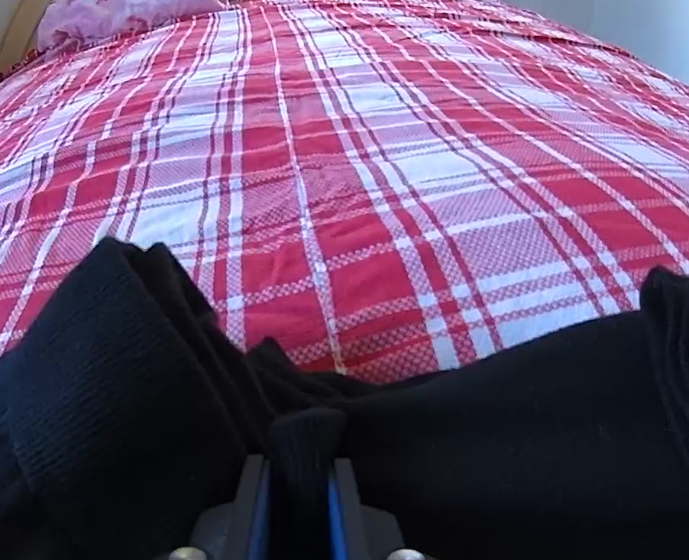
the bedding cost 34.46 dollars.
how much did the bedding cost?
34.46 dollars
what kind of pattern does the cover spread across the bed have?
it has a red and white plaid pattern.
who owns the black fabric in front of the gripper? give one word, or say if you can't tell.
can't tell
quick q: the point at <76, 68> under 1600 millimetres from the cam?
yep
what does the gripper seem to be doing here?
handling black clothing or fabric on a bed
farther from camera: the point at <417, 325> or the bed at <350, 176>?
bed at <350, 176>
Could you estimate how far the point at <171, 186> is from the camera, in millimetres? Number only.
298
